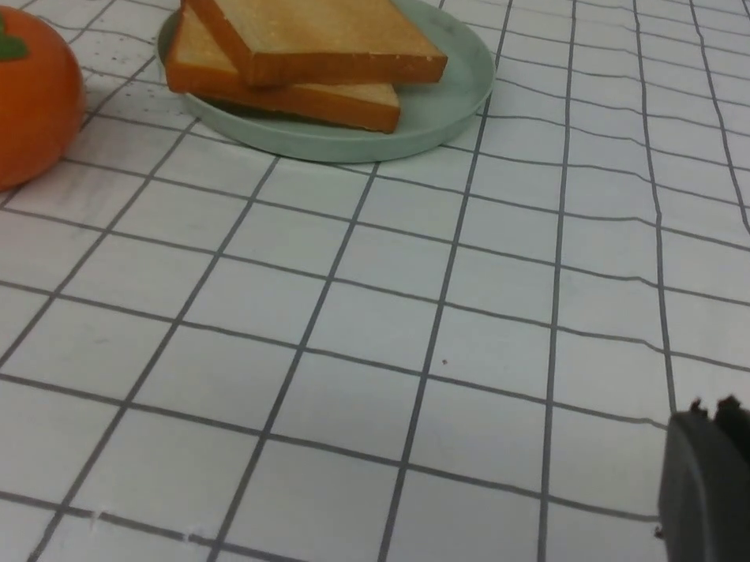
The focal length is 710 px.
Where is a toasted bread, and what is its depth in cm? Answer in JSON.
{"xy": [298, 38], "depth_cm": 35.1}
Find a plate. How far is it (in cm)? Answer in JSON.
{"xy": [441, 105], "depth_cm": 40.6}
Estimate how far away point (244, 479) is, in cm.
22.8
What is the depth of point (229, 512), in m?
0.22
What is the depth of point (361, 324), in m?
0.28
